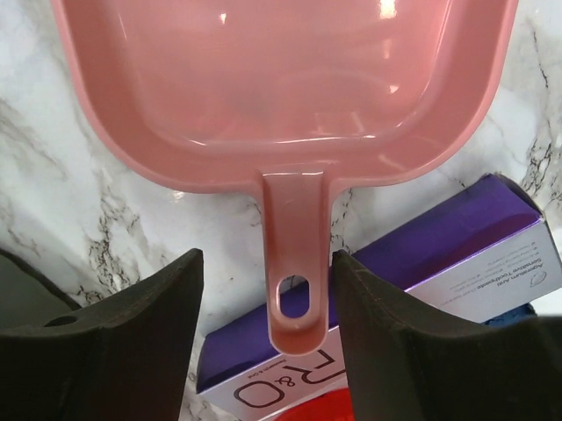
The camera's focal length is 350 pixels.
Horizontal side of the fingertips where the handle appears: right
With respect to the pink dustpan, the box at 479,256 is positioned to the right in the frame.
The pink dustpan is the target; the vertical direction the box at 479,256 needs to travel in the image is up.
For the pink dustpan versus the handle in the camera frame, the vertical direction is up.
